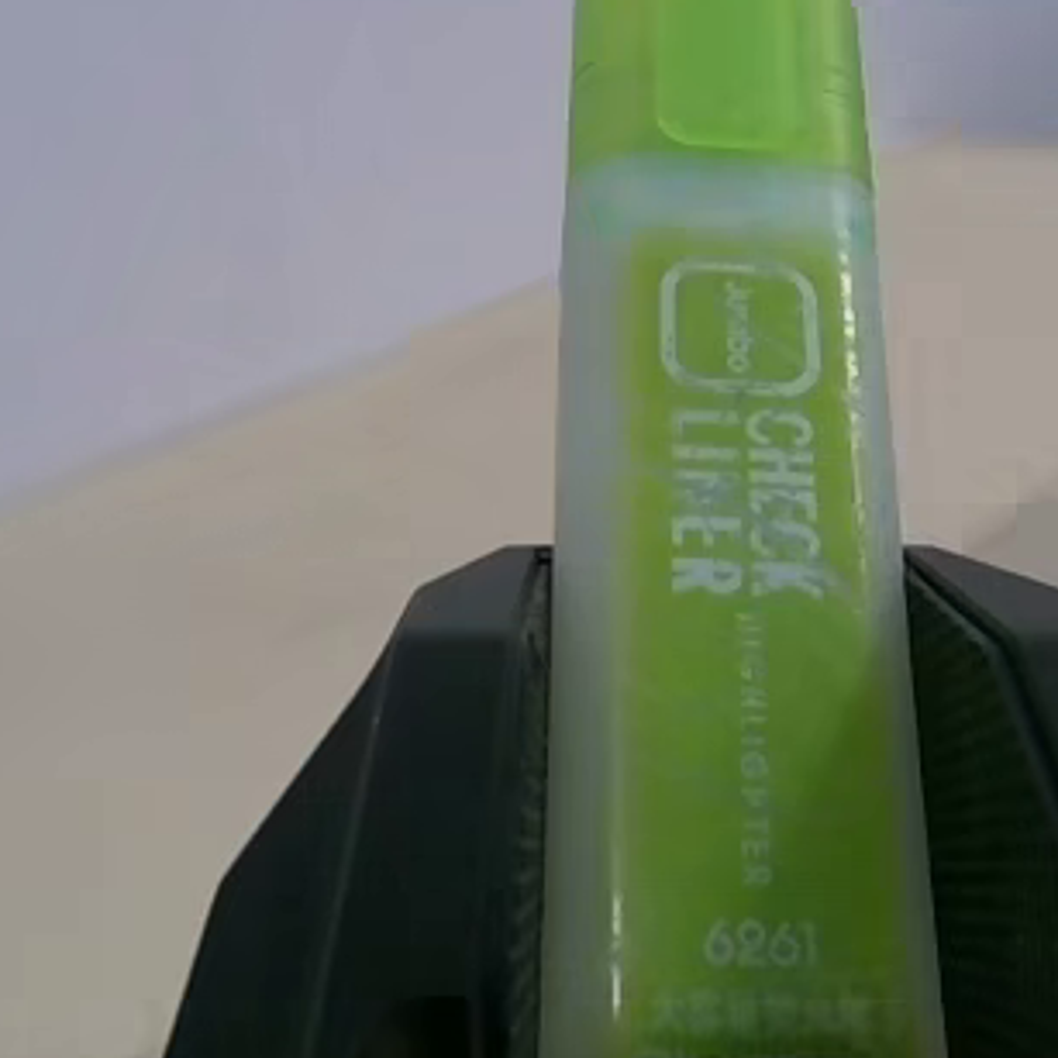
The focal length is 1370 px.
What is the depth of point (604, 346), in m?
0.09
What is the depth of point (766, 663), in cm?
8.0
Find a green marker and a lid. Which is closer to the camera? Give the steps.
Green marker: at (742, 1052), depth ≈ 7.3 cm
Lid: at (718, 39), depth ≈ 10.4 cm
Comparison: 7.3 < 10.4
Closer: green marker
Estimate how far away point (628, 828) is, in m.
0.08
